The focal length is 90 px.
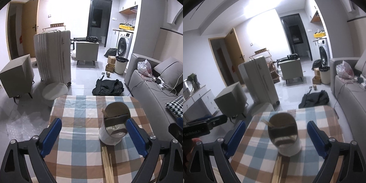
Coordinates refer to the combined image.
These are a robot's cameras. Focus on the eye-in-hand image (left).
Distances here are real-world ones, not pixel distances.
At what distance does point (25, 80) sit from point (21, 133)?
21.81 inches

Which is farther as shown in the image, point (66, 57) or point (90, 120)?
point (66, 57)

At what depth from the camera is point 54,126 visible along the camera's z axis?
90 mm

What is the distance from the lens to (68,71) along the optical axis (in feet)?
3.37

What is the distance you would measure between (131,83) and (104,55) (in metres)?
1.51

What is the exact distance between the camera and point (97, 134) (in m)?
0.39

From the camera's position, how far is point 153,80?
0.84m

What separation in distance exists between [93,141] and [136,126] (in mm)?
330

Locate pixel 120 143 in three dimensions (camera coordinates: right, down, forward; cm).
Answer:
(13.8, 24.2, 35.3)

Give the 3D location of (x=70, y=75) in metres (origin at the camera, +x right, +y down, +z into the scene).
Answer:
(-0.269, -0.208, 1.091)

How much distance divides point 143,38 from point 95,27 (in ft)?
9.85

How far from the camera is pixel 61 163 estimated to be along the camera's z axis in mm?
260

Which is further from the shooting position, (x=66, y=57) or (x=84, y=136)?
(x=66, y=57)

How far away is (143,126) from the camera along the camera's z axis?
425 millimetres

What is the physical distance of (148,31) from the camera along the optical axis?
110.4 cm

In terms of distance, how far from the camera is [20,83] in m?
0.75

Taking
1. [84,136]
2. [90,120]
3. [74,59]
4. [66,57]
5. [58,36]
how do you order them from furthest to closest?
[74,59]
[66,57]
[58,36]
[90,120]
[84,136]

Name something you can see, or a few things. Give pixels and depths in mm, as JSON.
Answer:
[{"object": "grey sofa", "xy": [158, 96], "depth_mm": 657}, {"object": "white washing machine", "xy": [124, 45], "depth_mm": 1648}, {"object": "brown cardboard divider", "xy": [116, 119], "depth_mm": 308}, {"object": "tall cream hard-shell suitcase", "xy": [53, 56], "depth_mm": 782}, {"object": "black bag", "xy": [108, 87], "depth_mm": 1111}]
